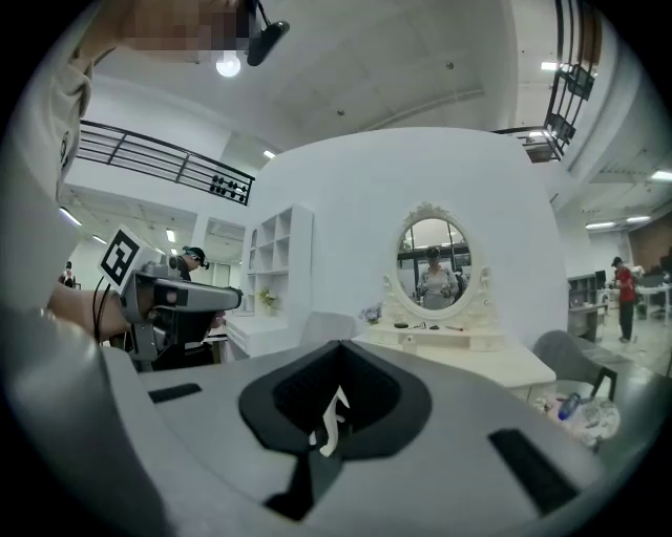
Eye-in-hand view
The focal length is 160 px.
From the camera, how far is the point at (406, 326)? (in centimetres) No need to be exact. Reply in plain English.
In camera coordinates, the point at (406, 326) has a depth of 86 cm.
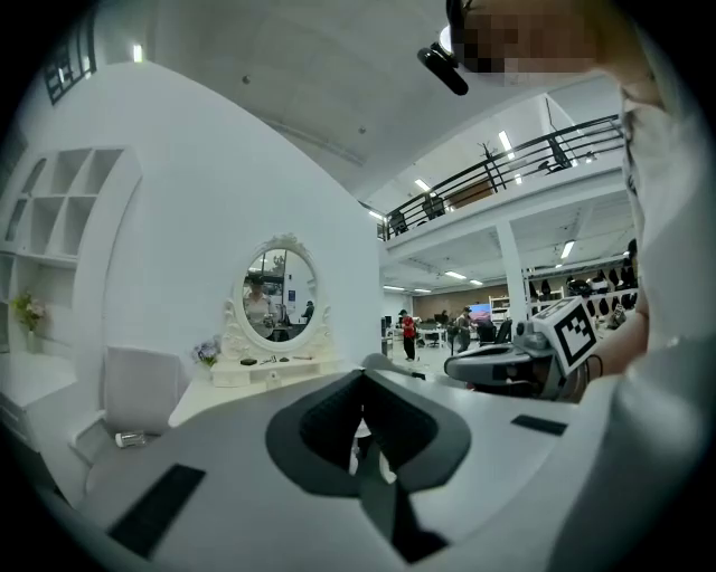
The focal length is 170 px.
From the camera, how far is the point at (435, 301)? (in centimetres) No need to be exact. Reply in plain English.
In camera coordinates, the point at (435, 301) has a depth of 534 cm.
